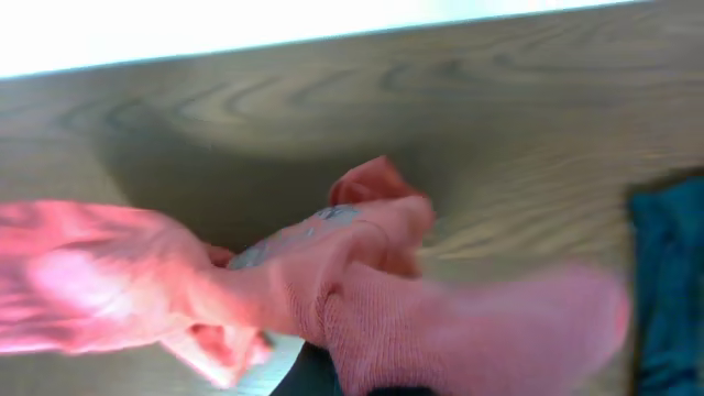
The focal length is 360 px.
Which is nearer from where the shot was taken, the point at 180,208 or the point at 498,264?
the point at 498,264

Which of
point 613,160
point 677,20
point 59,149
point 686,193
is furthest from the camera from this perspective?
point 59,149

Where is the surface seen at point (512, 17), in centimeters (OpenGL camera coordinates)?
(24.2, 26.5, -52.4)

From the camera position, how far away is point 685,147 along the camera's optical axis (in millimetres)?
445

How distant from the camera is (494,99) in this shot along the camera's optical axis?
49.6 cm

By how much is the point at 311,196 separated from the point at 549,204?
309 mm

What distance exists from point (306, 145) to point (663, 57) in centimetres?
50.2

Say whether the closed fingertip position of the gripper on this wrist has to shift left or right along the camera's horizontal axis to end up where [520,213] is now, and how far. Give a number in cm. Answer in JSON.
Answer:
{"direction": "right", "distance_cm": 21.9}

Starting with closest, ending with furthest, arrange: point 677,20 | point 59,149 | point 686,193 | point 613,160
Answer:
1. point 686,193
2. point 613,160
3. point 677,20
4. point 59,149

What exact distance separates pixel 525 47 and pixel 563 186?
20.9 centimetres

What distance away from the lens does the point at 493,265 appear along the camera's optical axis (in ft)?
1.446

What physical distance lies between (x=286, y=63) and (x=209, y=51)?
13.5cm

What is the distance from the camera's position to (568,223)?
17.37 inches

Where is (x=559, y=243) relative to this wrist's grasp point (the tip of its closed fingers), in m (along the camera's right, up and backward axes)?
(0.259, -0.024, -0.342)

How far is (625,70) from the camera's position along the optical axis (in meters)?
0.481

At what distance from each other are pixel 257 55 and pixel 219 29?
0.066 metres

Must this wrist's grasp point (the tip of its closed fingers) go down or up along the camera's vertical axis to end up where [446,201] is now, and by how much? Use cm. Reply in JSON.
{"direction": "up", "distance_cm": 2.7}

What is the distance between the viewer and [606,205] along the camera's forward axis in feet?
1.445

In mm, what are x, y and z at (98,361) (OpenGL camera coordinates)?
(-338, -223, -477)

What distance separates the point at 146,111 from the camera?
57.0 cm

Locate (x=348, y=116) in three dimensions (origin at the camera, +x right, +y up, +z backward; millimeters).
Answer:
(-1, 117, -520)

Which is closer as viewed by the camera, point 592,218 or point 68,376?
point 592,218

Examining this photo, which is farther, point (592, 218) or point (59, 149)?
point (59, 149)

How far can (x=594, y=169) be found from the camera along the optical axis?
453 millimetres

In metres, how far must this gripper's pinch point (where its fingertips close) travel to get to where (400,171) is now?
0.407

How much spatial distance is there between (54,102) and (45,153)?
92 millimetres

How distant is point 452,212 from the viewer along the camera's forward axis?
46.4cm
